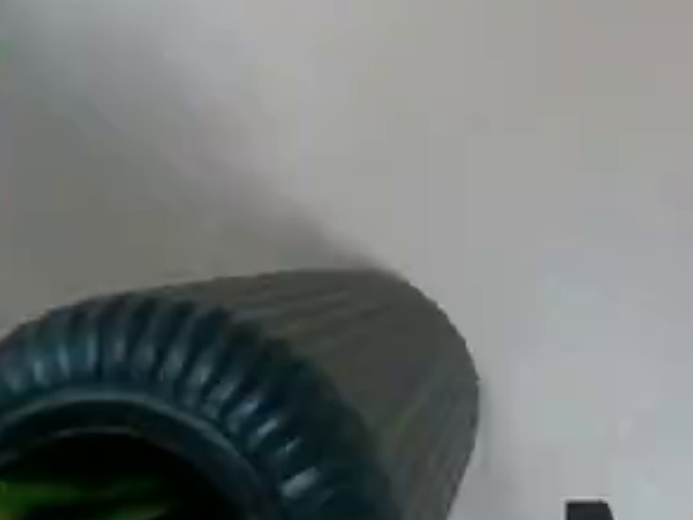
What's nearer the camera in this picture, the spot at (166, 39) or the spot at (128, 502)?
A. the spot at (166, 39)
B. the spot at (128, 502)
B
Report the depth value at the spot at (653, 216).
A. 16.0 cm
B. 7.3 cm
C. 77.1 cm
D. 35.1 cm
D
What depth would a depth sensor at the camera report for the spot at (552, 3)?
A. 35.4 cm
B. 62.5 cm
A
